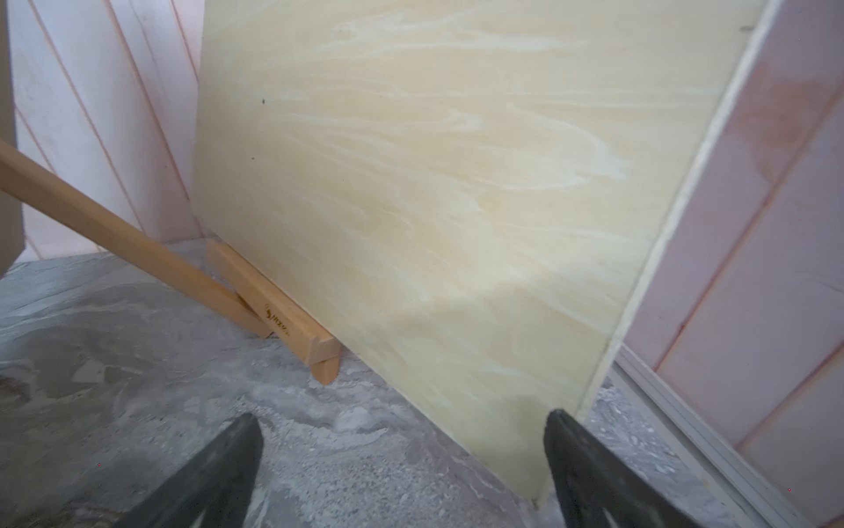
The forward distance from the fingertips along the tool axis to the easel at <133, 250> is 4.6 inches.
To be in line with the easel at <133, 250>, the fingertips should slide 7.3 inches to the left.
